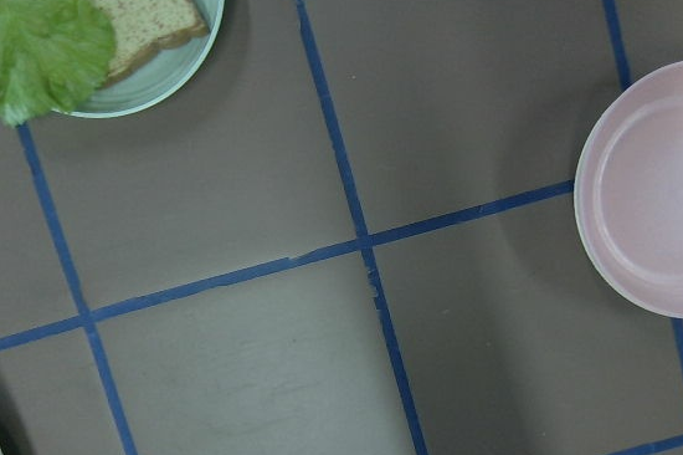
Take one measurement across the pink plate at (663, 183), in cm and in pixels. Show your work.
True span: about 19.3 cm
Edge pixels: (664, 67), (664, 313)
Apparent span = 313 - 67 = 246 px
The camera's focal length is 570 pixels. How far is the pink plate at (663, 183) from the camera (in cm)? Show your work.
Distance from the camera = focal length * true span / apparent span = 570 * 19.3 / 246 = 44.7 cm
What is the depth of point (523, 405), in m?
0.492
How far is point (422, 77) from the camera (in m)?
0.462
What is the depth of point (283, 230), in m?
0.474
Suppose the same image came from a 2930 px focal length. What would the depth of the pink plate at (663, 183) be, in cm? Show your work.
Distance from the camera = focal length * true span / apparent span = 2930 * 19.3 / 246 = 229.9 cm
